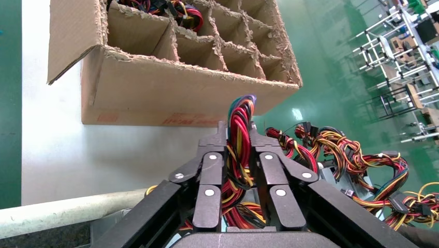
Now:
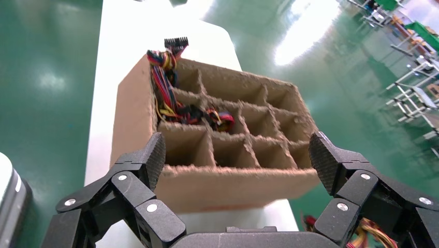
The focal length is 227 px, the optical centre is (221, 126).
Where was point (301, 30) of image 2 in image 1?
out of view
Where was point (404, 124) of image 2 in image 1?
[363, 73]
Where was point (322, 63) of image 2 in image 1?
[300, 0]
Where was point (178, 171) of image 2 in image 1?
[134, 57]
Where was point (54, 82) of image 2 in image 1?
out of view
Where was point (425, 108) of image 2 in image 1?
[385, 59]
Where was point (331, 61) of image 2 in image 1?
[310, 1]
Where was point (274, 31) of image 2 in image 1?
out of view
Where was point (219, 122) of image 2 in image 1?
[185, 16]
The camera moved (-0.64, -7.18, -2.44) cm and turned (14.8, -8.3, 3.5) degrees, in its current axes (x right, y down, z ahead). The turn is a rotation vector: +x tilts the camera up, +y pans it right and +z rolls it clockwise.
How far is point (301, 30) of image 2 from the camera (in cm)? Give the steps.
Same point in image 1: out of view, so can't triangulate
Depth: about 352.8 cm
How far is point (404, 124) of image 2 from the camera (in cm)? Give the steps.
Same point in image 1: (363, 73)
Lens distortion: small
With the camera's turn undone = (363, 73) rotated by (-14.8, 8.3, -3.5) degrees = (406, 120)
Shift in y = 120 - 124 = -4 px, too small to triangulate
Depth: about 339.1 cm
